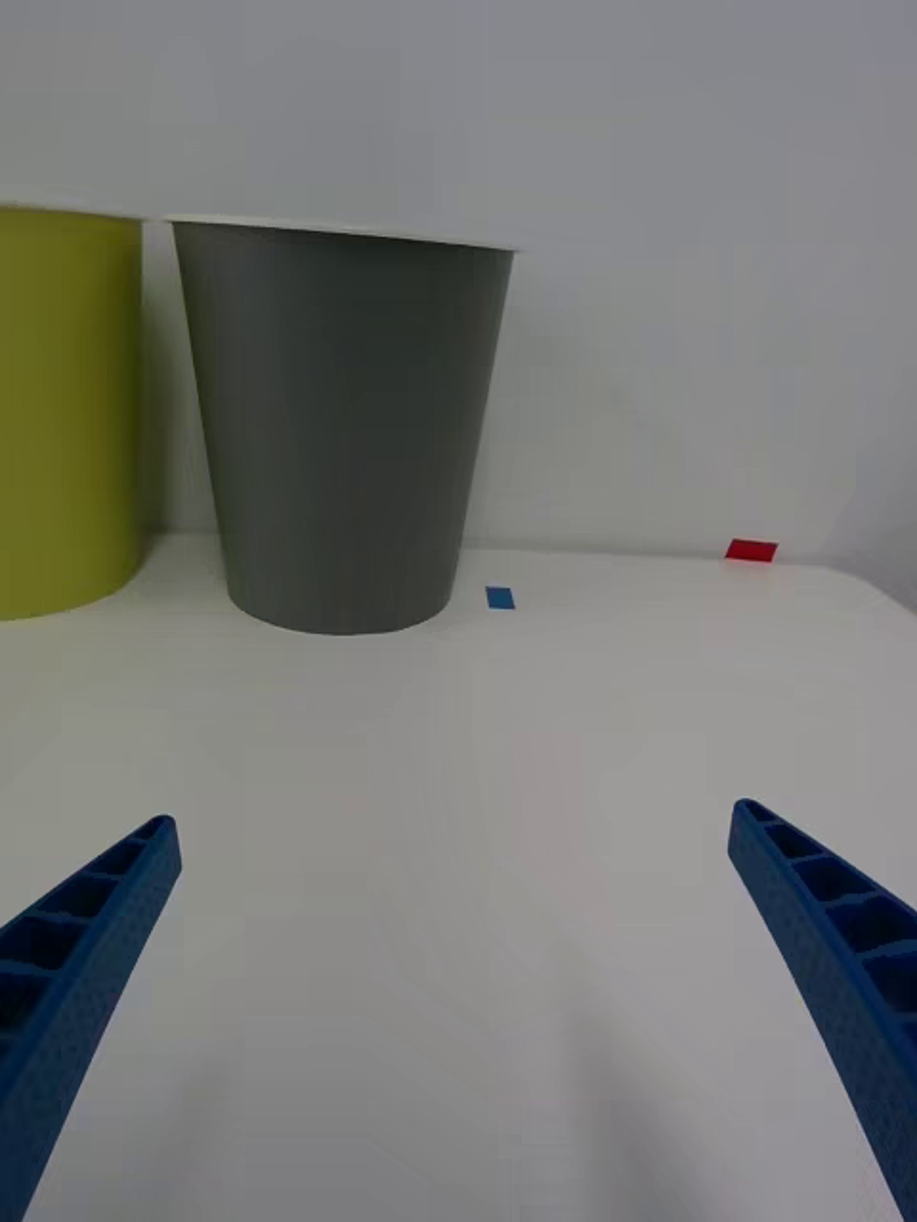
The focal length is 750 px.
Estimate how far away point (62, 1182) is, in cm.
18.8
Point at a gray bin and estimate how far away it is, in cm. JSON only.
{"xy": [342, 417], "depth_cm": 40.2}
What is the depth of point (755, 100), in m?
0.508
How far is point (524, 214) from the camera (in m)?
0.529
